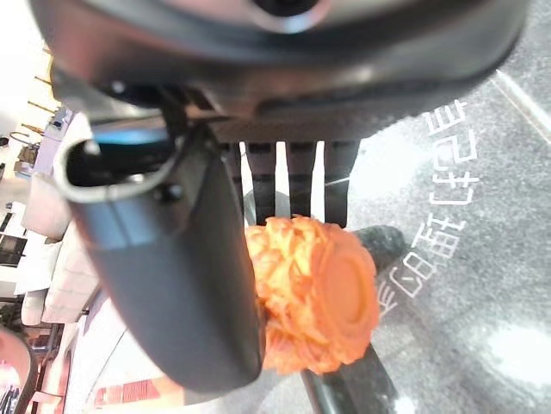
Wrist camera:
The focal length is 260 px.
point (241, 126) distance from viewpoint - 0.062 meters
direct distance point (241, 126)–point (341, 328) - 0.082 meters
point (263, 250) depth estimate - 0.104 meters
